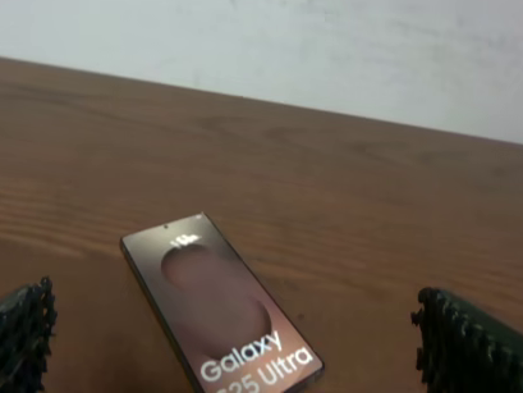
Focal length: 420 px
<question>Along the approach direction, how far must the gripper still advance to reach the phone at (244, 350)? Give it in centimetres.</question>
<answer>Approximately 11.1 centimetres.</answer>
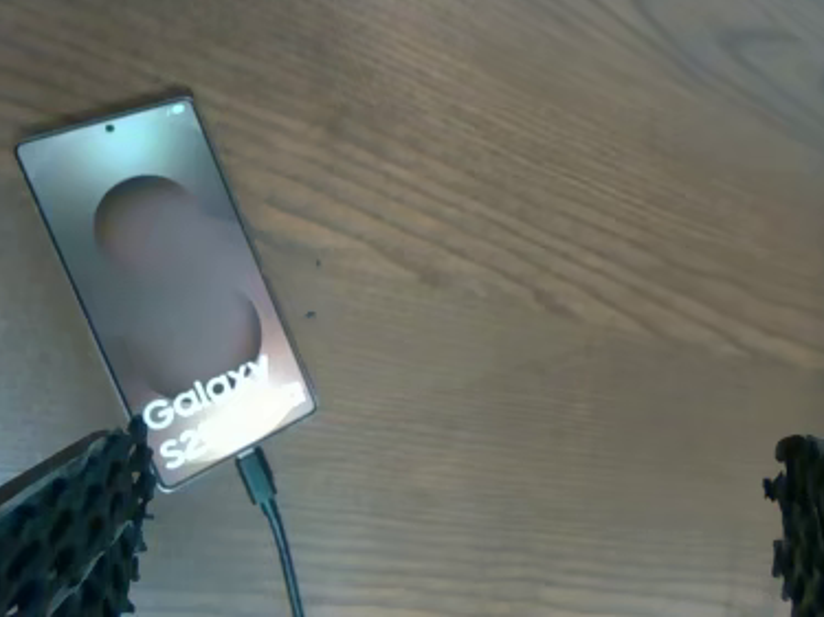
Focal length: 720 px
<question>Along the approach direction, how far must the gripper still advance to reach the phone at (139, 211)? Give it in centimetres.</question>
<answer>Approximately 21.4 centimetres.</answer>
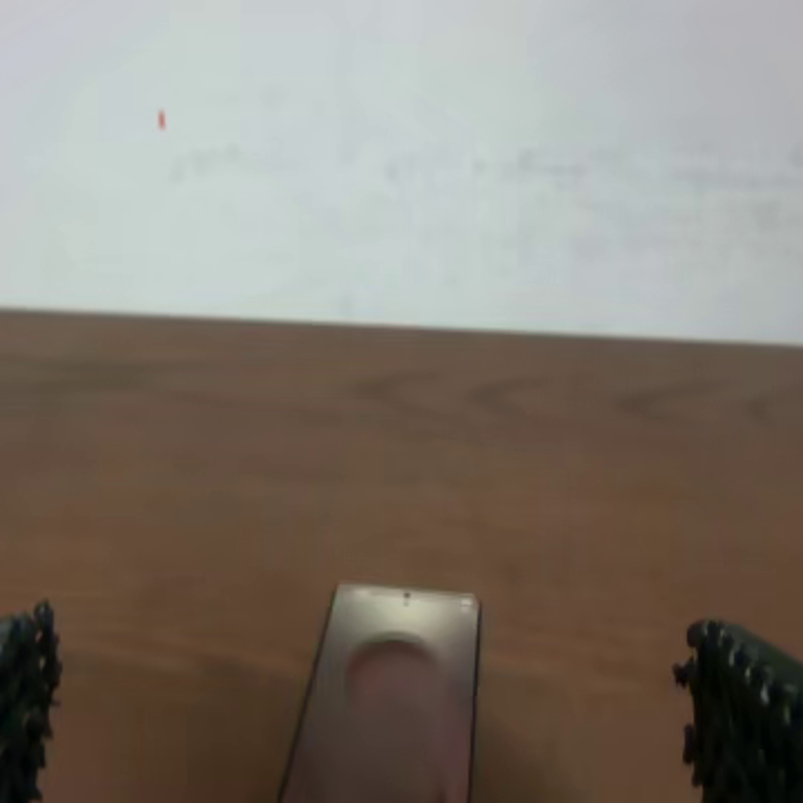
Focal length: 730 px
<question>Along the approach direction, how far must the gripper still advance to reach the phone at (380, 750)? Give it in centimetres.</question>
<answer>Approximately 13.9 centimetres.</answer>
